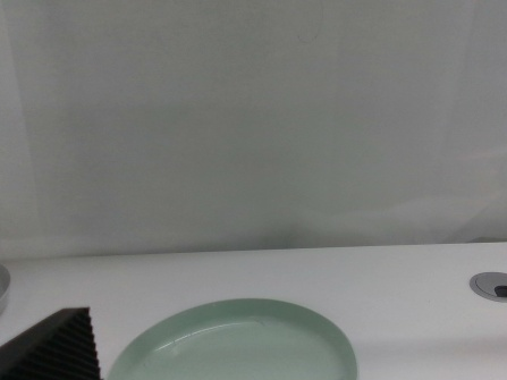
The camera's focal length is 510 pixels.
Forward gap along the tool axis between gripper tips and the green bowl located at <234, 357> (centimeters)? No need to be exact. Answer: 25 cm from the fingertips.
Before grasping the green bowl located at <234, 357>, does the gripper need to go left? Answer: yes
